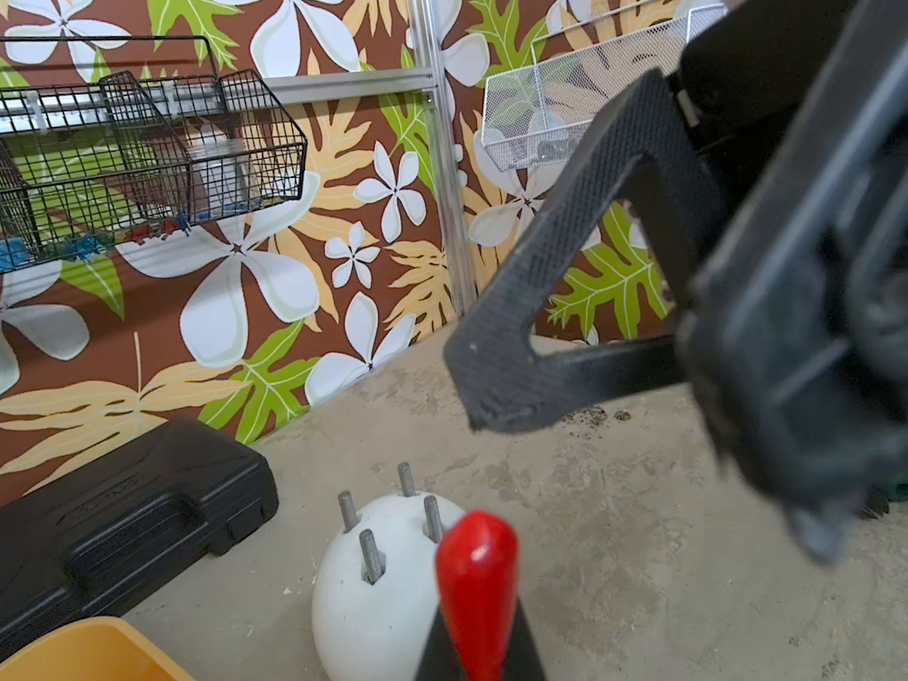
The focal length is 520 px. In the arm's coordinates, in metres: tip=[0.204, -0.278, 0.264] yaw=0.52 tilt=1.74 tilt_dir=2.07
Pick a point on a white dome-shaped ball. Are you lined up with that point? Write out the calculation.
White dome-shaped ball: at (371, 621)
Spot straight below the gripper: (483, 589)
Offset right in the image ≈ -0.080 m
Offset up in the image ≈ 0.144 m (measured in the arm's xy plane; from this camera angle, the point appears below the landing spot)
Image right, in the arm's axes = (cos(yaw), sin(yaw)) = (cos(0.52), sin(0.52)) = (0.868, 0.497)
Image up, in the arm's axes = (-sin(yaw), cos(yaw)) = (-0.497, 0.868)
Move = offset right × image right + offset up × image up = -0.080 × (0.868, 0.497) + 0.144 × (-0.497, 0.868) = (-0.141, 0.085) m
Target = tip + move = (0.204, -0.278) + (-0.141, 0.085) = (0.063, -0.193) m
Distance to move = √((-0.141)² + 0.085²) = 0.165 m
Lined up (within 0.02 m)? 0.165 ≥ 0.02, so no
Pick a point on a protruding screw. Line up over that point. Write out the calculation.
Protruding screw: at (366, 537)
Spot straight below the gripper: (483, 589)
Offset right in the image ≈ -0.080 m
Offset up in the image ≈ 0.161 m
Image right, in the arm's axes = (cos(yaw), sin(yaw)) = (cos(0.52), sin(0.52)) = (0.868, 0.497)
Image up, in the arm's axes = (-sin(yaw), cos(yaw)) = (-0.497, 0.868)
Move = offset right × image right + offset up × image up = -0.080 × (0.868, 0.497) + 0.161 × (-0.497, 0.868) = (-0.149, 0.100) m
Target = tip + move = (0.204, -0.278) + (-0.149, 0.100) = (0.055, -0.178) m
Distance to move = √((-0.149)² + 0.100²) = 0.179 m
Lined up before the move (within 0.02 m)? 0.179 ≥ 0.02, so no
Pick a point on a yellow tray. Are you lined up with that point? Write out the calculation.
Yellow tray: at (93, 665)
Spot straight below the gripper: (483, 589)
Offset right in the image ≈ -0.287 m
Offset up in the image ≈ 0.185 m (measured in the arm's xy plane; from this camera angle, the point appears below the landing spot)
Image right, in the arm's axes = (cos(yaw), sin(yaw)) = (cos(0.52), sin(0.52)) = (0.868, 0.497)
Image up, in the arm's axes = (-sin(yaw), cos(yaw)) = (-0.497, 0.868)
Move = offset right × image right + offset up × image up = -0.287 × (0.868, 0.497) + 0.185 × (-0.497, 0.868) = (-0.341, 0.018) m
Target = tip + move = (0.204, -0.278) + (-0.341, 0.018) = (-0.137, -0.260) m
Distance to move = √((-0.341)² + 0.018²) = 0.341 m
Lined up (within 0.02 m)? 0.341 ≥ 0.02, so no
